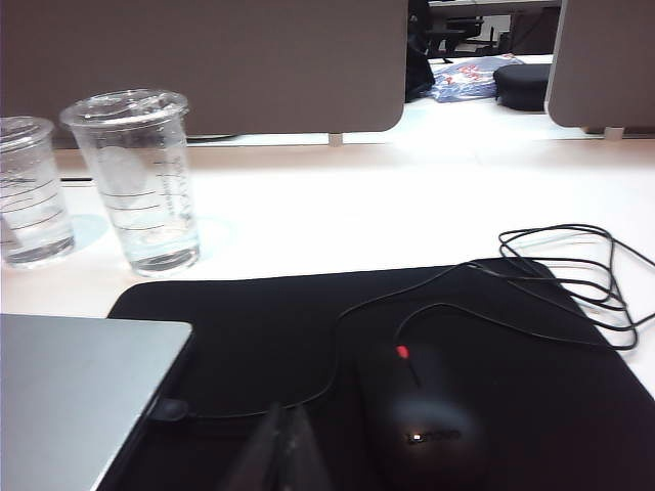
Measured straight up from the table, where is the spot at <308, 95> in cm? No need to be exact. 8 centimetres.
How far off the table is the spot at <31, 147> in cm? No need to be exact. 11 centimetres.
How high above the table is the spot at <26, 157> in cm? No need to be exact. 10 centimetres.
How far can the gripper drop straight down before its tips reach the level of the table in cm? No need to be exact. 15 centimetres.
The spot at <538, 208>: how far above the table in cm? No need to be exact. 0 centimetres.
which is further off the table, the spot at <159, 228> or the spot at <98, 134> The spot at <98, 134>.
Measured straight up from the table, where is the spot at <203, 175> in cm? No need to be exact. 0 centimetres.
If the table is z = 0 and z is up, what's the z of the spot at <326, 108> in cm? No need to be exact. 6 centimetres.
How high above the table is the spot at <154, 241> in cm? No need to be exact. 3 centimetres.
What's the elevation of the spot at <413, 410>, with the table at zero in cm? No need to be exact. 4 centimetres.
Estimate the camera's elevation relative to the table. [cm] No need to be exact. 23 centimetres.
